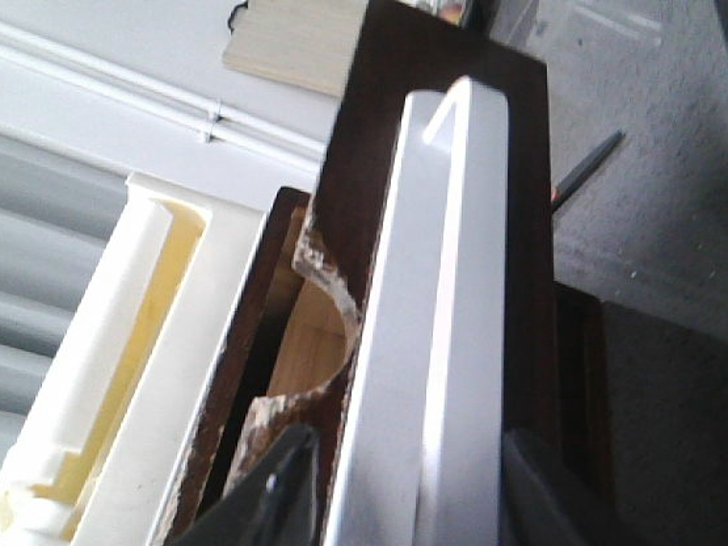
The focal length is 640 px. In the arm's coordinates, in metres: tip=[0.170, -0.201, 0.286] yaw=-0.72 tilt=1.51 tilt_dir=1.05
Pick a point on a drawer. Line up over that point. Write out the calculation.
Drawer: at (425, 330)
Going straight down, the gripper lands at: (403, 472)
Gap right in the image ≈ 0.019 m
Gap up in the image ≈ 0.018 m
Image right, in the arm's axes = (cos(yaw), sin(yaw)) = (cos(-0.72), sin(-0.72)) = (0.752, -0.659)
Image up, in the arm's axes = (-sin(yaw), cos(yaw)) = (0.659, 0.752)
Move = gap right · image right + gap up · image up = 0.019 · (0.752, -0.659) + 0.018 · (0.659, 0.752) = (0.026, 0.001) m
New position = tip + move = (0.170, -0.201) + (0.026, 0.001) = (0.196, -0.200) m
Length of the move = √(0.026² + 0.001²) = 0.026 m
Lined up before the move (within 0.02 m)? 0.026 ≥ 0.02, so no
